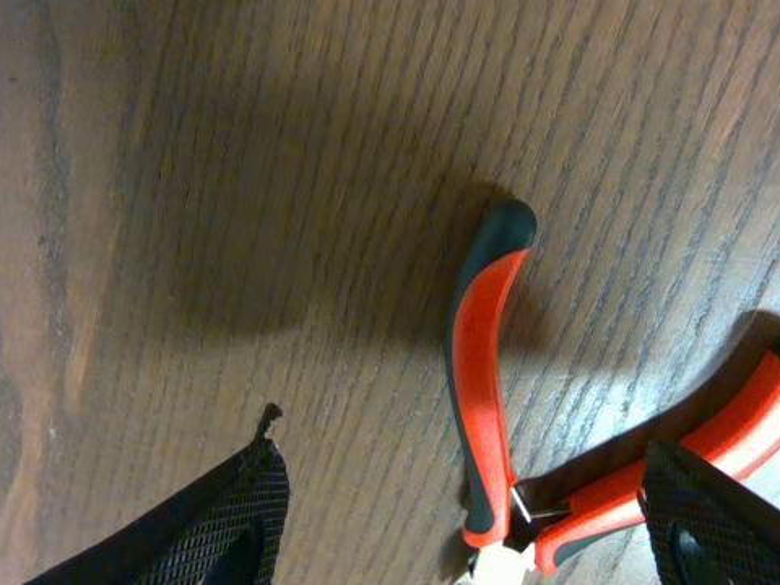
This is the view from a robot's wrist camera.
In this image, is the pliers less than 10 centimetres from the tips of the fingers?
Yes

